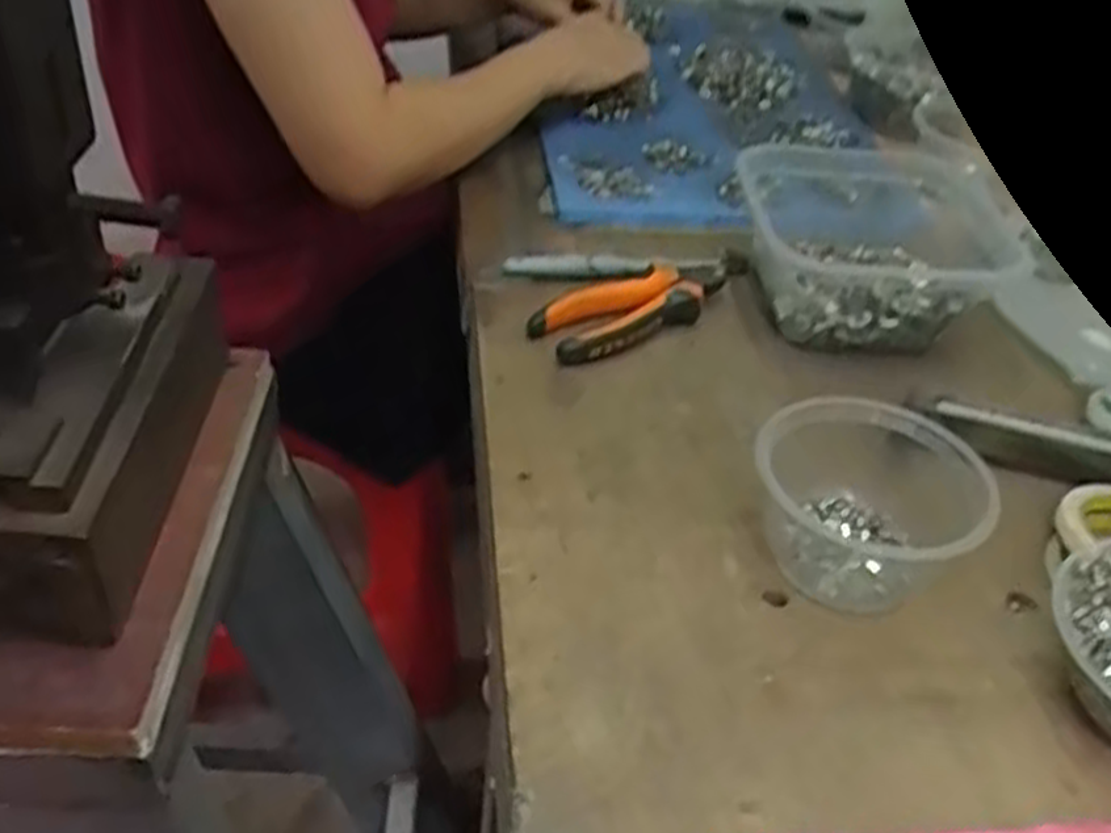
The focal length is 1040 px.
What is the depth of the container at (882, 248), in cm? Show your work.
Edges: (751, 246), (1025, 248)
Actual span across the line of sight ~ 19.3 cm
Span in the image = sqrt((1025 - 751)**2 + (248 - 246)**2) = 274 px
Distance = focal length * actual span / span in the image = 1040 * 19.3 / 274 = 73.3 cm
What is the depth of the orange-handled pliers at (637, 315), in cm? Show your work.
Edges: (531, 339), (748, 261)
Actual span across the line of sight ~ 15.6 cm
Span in the image = sqrt((748 - 531)**2 + (339 - 261)**2) = 231 px
Distance = focal length * actual span / span in the image = 1040 * 15.6 / 231 = 70.2 cm
